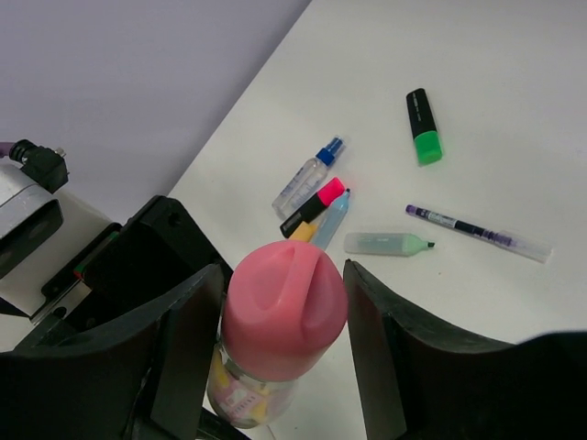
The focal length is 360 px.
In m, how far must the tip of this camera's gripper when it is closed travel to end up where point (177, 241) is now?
0.077

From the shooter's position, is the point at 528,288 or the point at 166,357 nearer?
the point at 166,357

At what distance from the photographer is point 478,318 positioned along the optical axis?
32.3 cm

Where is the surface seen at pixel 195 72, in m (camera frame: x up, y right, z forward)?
(0.275, -0.182, 0.661)

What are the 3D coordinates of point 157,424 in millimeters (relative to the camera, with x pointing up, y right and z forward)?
(-46, -31, 81)

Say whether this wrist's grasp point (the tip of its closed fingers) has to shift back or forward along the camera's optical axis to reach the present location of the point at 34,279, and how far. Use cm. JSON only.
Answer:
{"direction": "forward", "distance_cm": 2.0}

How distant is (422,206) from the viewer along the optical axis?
0.394 m

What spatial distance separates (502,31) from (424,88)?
0.330 feet

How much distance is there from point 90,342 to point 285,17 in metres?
0.743

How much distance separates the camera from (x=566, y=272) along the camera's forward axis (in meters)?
0.295

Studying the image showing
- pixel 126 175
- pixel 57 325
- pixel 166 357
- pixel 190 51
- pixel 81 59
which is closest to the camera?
pixel 166 357

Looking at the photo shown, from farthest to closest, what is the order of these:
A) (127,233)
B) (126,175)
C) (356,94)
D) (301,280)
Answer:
(126,175), (356,94), (127,233), (301,280)

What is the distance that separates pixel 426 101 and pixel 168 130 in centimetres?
48.2

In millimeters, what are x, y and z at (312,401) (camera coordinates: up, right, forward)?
(-194, 18, 390)

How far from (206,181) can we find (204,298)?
57.3 centimetres

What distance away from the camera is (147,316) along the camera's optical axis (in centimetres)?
9.0

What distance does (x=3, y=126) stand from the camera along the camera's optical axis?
1.837 feet

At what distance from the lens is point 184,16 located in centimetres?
60.2

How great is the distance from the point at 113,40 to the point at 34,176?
0.538 m

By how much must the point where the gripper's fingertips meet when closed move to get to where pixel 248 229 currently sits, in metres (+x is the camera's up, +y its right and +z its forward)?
(0.009, -0.067, 0.404)

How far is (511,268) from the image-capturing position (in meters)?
0.321

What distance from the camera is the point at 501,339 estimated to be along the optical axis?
30.6 centimetres

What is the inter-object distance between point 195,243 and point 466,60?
0.397m

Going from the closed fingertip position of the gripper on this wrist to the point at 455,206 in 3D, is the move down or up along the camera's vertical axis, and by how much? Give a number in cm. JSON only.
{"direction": "up", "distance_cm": 3.6}

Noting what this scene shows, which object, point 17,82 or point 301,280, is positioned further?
point 17,82

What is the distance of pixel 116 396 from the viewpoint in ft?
0.207

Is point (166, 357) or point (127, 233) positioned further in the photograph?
point (127, 233)
